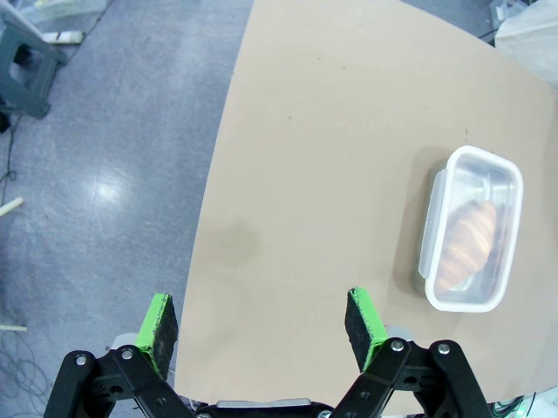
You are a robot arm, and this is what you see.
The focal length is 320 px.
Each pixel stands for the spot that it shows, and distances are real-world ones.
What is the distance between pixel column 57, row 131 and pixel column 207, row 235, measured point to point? approximately 1.262 m
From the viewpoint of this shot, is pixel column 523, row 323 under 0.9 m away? yes
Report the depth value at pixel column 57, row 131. approximately 1.141 m
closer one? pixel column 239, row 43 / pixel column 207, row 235 pixel column 207, row 235
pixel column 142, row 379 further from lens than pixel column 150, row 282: no
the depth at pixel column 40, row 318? approximately 1.167 m
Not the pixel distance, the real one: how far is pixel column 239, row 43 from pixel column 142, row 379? approximately 1.321 m
